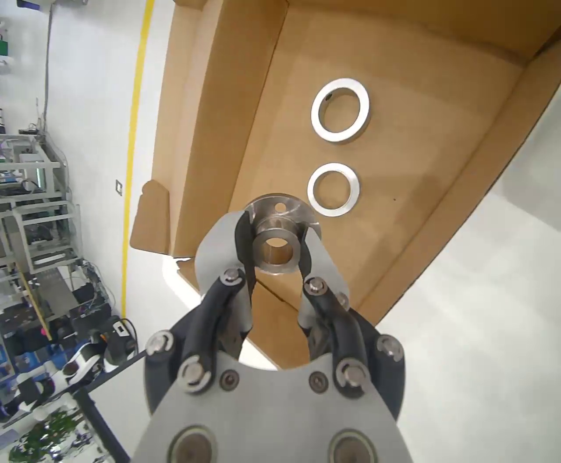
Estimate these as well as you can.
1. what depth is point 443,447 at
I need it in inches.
8.1 in.
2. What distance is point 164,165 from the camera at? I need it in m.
0.410 m.
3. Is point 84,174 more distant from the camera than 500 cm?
No.
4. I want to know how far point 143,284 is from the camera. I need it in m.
2.165 m.
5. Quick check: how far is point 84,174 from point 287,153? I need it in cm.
320.4 cm.
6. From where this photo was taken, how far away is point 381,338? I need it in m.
0.073 m.
